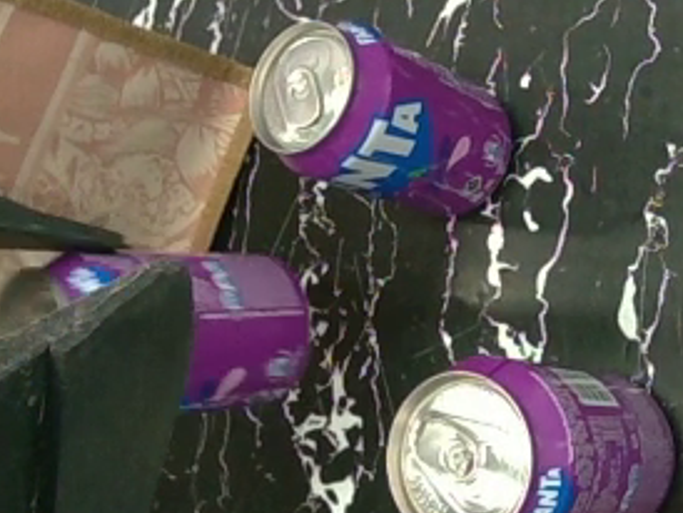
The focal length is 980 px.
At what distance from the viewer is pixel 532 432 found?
11.85 inches

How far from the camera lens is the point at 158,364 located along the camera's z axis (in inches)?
5.46

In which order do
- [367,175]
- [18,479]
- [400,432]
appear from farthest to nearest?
[367,175], [400,432], [18,479]

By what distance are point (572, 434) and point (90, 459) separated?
22.2 centimetres

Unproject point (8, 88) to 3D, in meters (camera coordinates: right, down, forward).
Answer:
(-0.157, -0.081, 0.489)

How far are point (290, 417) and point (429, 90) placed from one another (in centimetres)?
20.1

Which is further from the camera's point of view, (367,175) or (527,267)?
(527,267)

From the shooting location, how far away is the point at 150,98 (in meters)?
0.535

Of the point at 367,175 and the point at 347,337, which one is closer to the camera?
the point at 367,175

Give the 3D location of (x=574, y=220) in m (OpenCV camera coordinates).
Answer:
(0.103, -0.016, 0.427)

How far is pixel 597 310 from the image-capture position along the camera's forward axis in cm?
41.4

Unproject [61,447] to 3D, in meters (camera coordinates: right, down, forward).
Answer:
(-0.028, 0.019, 0.107)

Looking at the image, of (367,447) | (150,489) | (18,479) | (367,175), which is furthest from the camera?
(367,447)

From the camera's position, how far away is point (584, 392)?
333 millimetres

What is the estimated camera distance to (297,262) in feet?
1.742

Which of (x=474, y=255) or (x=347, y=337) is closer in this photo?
(x=474, y=255)

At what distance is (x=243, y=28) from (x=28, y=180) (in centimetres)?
15.5

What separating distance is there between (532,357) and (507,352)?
0.044ft

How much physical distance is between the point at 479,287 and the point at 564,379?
0.422 feet

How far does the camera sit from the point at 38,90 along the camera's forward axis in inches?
19.57

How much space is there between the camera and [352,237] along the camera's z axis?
1.670 ft

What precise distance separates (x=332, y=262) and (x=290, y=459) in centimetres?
10.1

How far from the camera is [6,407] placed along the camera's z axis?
0.094 m
